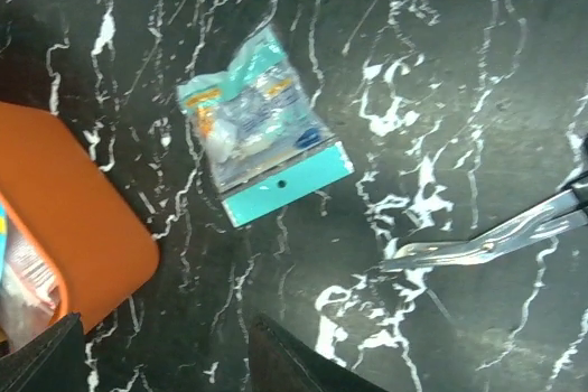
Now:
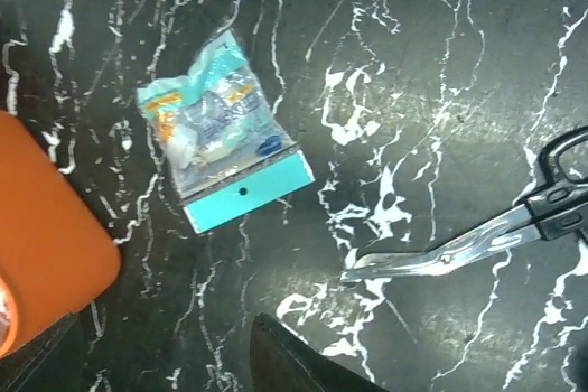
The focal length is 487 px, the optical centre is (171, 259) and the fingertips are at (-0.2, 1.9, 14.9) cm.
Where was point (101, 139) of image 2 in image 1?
[140, 136]
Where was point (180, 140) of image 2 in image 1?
[220, 134]
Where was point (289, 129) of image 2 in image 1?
[327, 121]
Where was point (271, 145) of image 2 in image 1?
[309, 137]
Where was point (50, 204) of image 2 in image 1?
[93, 199]
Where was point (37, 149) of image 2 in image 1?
[78, 147]
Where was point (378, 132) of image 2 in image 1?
[417, 122]
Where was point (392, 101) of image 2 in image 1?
[431, 91]
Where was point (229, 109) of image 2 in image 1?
[267, 103]
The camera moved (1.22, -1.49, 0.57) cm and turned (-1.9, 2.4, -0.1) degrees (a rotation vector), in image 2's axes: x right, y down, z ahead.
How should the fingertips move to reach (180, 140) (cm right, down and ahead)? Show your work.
In image 1: (220, 134)
Lens distortion: small
Without the rotation = (220, 134) rotated by (1.9, -2.4, 0.1) degrees = (200, 117)
Parallax in y = 117 - 140 = -23 px
Pixels from centre = 117 - 259 = -142 px
Depth = (focal length * move down - pixels from centre * move ahead) / parallax = (487 * (-1.49) - (-142) * 0.57) / (-23) = (-725.63 - (-80.94)) / (-23) = -644.69 / (-23) = 28.0 cm
Right of the camera = (x - centre x) * depth / focal length = (180 - 171) * 28.0 / 487 = 0.5 cm
Down from the camera = (y - centre y) * depth / focal length = (140 - 259) * 28.0 / 487 = -6.8 cm
From the fingertips = (right, down, depth) - fingertips = (0.5, -6.8, 28.0) - (-0.2, 1.9, 14.9) = (0.7, -8.7, 13.1) cm
Between the fingers? no
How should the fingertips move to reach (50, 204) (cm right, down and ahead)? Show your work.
In image 1: (93, 199)
Lens distortion: small
Without the rotation = (93, 199) rotated by (1.9, -2.4, 0.1) degrees = (72, 182)
Parallax in x = 72 - 50 = 22 px
Pixels from centre = 72 - 171 = -99 px
Depth = (focal length * move right - pixels from centre * move ahead) / parallax = (487 * 1.22 - (-99) * 0.57) / 22 = (594.14 - (-56.43)) / 22 = 650.57 / 22 = 29.6 cm
Right of the camera = (x - centre x) * depth / focal length = (50 - 171) * 29.6 / 487 = -7.4 cm
Down from the camera = (y - centre y) * depth / focal length = (204 - 259) * 29.6 / 487 = -3.3 cm
From the fingertips = (right, down, depth) - fingertips = (-7.4, -3.3, 29.6) - (-0.2, 1.9, 14.9) = (-7.2, -5.2, 14.7) cm
Between the fingers? no
